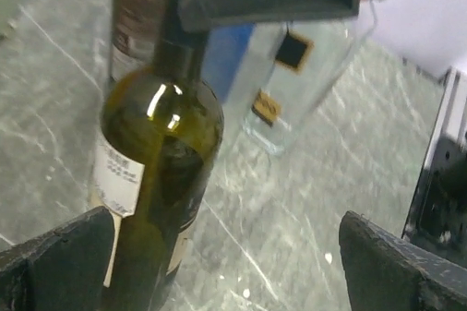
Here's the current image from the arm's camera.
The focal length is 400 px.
In the approach direction, what's the distance between the fingertips and the wine bottle at column 162, row 117, in centimeters? Reply in plain English.
=> Projected onto the approach axis, the distance from the fingertips to the wine bottle at column 162, row 117 comes to 7.6 centimetres.
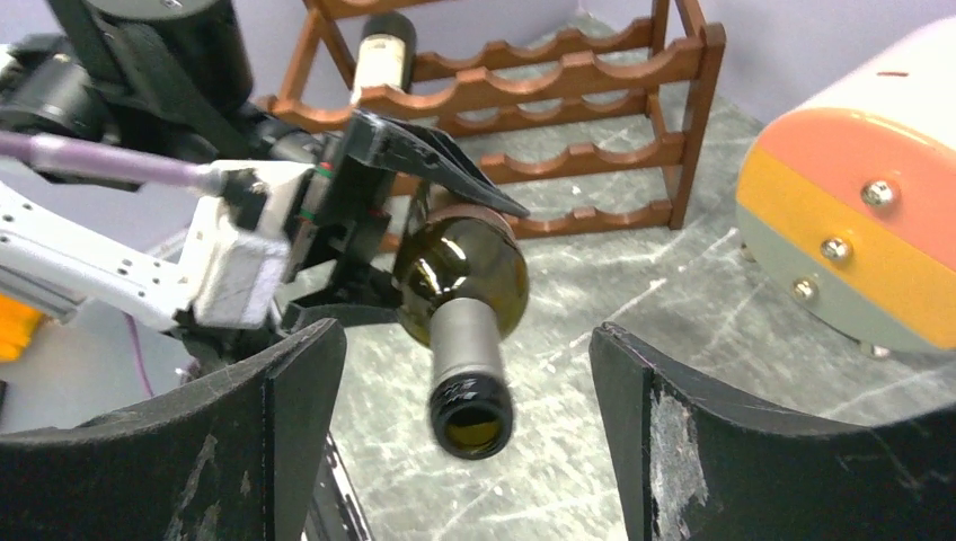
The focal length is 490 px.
In the approach direction, what's the distance between the fingertips and the labelled bottle at column 459, row 273, in centimeters? Reply in plain English.
=> Projected onto the approach axis, the distance from the fingertips to the labelled bottle at column 459, row 273 comes to 6.5 centimetres.
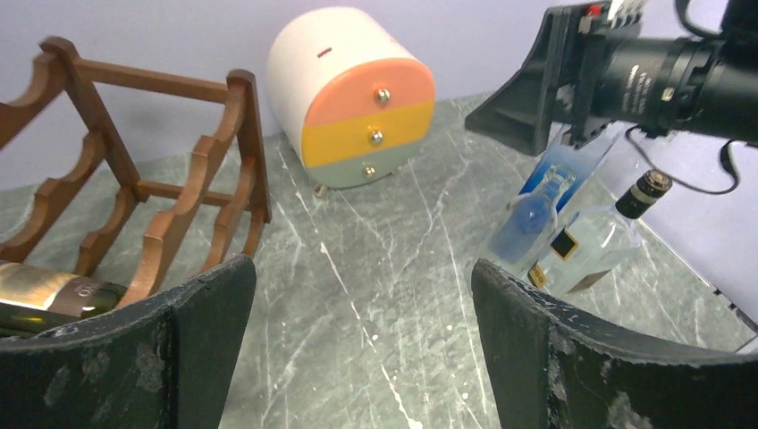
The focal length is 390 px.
In the approach direction, what's the distance between the fingertips and the labelled bottle at column 598, row 240, in centimeters? Reply in plain English.
=> Projected onto the approach axis, the distance from the fingertips to the labelled bottle at column 598, row 240 comes to 19.3 centimetres.
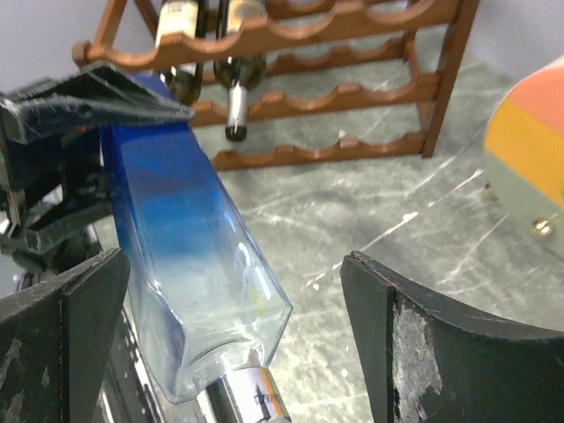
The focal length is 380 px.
In the approach direction, what's the distance between the fingertips and the gold-labelled bottle at column 239, row 70, in centimeters? Reply in plain English.
=> Projected onto the approach axis, the distance from the fingertips to the gold-labelled bottle at column 239, row 70 comes to 39.2 centimetres.
